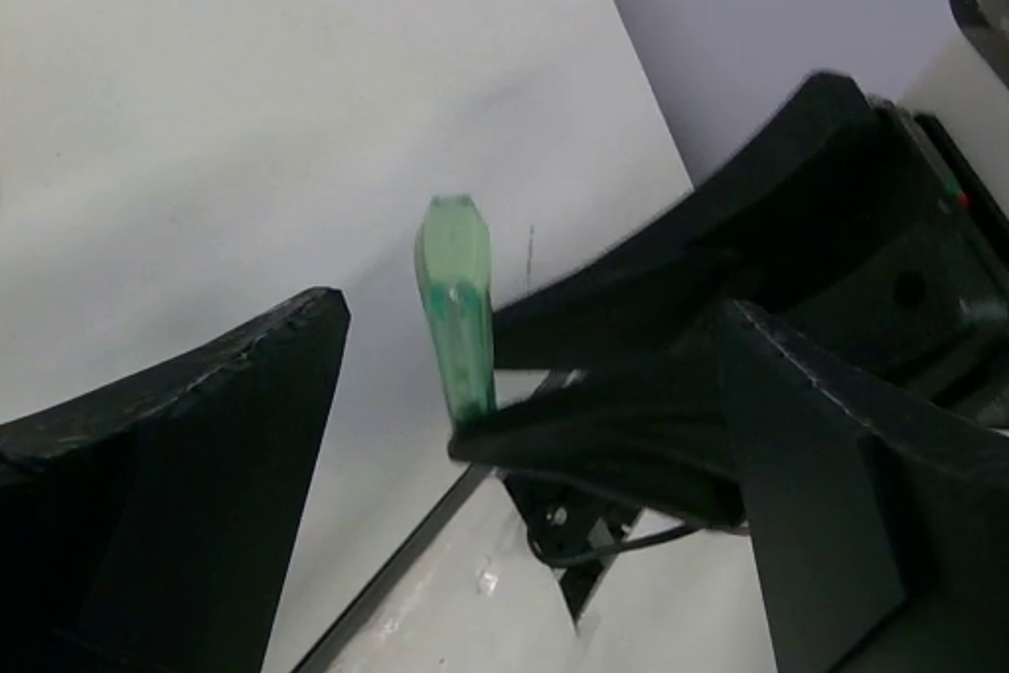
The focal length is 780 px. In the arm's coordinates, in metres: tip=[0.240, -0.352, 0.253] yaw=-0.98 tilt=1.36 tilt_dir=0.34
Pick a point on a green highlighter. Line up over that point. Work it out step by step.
Green highlighter: at (453, 239)
Going straight down, the gripper lands at: (477, 322)
Offset right in the image ~ -0.013 m
Offset up in the image ~ 0.013 m
Image right, in the arm's axes = (cos(yaw), sin(yaw)) = (cos(-0.98), sin(-0.98)) = (0.557, -0.830)
Image up, in the arm's axes = (-sin(yaw), cos(yaw)) = (0.830, 0.557)
Move = offset right * image right + offset up * image up = -0.013 * (0.557, -0.830) + 0.013 * (0.830, 0.557) = (0.004, 0.018) m
Goal = tip + move = (0.240, -0.352) + (0.004, 0.018) = (0.244, -0.334) m
Length of the move = sqrt(0.004**2 + 0.018**2) = 0.018 m
Lined up to begin with (within 0.02 m)? 0.018 < 0.02, so yes
